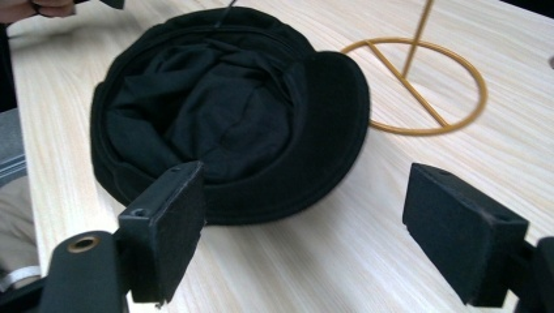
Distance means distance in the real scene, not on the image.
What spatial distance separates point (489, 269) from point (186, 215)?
0.252 ft

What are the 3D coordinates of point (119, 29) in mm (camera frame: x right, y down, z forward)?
(-227, -184, 407)

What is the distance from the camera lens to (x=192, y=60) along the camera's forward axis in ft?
0.904

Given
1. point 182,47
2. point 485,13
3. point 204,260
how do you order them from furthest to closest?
point 485,13 > point 182,47 > point 204,260

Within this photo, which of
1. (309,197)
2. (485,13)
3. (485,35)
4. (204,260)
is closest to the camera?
(309,197)

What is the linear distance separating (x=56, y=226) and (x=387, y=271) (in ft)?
0.812

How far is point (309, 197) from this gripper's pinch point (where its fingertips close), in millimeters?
64

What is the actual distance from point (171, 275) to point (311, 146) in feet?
0.458

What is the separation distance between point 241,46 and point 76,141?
18.8cm

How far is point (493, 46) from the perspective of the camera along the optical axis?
33.3 cm

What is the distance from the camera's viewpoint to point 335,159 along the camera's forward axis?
177mm

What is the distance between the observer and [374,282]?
0.183 metres

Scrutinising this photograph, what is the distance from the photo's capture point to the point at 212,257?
199mm

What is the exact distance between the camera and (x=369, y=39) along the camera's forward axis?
35.0cm

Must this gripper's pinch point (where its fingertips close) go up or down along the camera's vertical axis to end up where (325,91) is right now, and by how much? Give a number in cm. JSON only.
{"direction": "up", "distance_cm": 5.5}

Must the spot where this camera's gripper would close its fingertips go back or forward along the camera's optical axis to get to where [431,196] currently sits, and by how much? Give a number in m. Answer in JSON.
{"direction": "back", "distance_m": 0.029}

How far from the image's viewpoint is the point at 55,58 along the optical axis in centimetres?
36.8

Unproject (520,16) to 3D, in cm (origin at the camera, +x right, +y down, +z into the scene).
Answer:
(31.9, -18.4, 37.0)

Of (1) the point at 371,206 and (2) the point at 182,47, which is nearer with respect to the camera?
(1) the point at 371,206

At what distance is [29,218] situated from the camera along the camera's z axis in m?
0.342

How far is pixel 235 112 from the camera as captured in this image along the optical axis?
0.778 ft

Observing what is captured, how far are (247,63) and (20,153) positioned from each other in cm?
137.0

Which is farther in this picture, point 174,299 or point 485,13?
point 485,13

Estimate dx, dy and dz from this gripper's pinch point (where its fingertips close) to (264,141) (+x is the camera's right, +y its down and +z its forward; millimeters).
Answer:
(-18, -18, 111)

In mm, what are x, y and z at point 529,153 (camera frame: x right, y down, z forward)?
(215, -3, 239)

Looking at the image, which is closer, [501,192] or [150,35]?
[501,192]

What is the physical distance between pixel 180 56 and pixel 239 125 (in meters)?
0.104
